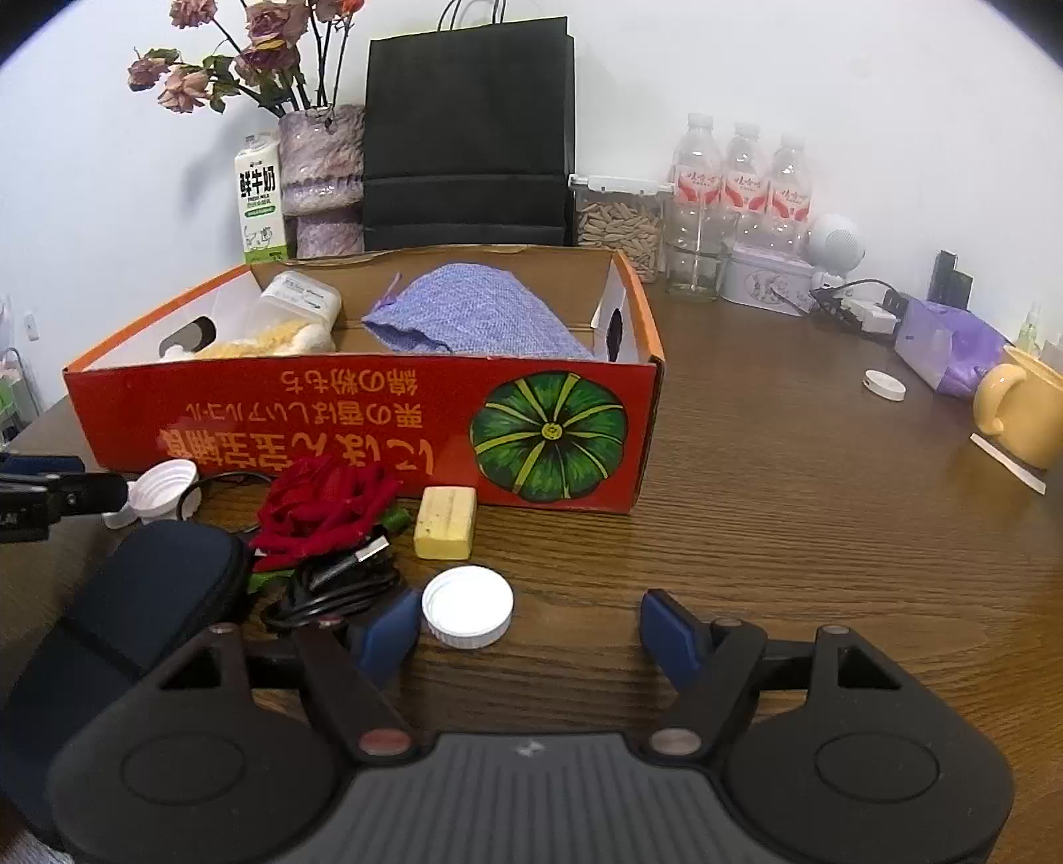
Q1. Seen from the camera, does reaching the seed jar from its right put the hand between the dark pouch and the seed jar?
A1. no

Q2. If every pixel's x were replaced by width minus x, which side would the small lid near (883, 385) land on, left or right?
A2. left

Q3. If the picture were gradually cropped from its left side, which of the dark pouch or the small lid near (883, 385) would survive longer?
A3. the small lid

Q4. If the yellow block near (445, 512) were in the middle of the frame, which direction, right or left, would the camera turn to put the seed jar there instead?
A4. right

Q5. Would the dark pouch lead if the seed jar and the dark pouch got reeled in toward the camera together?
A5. yes

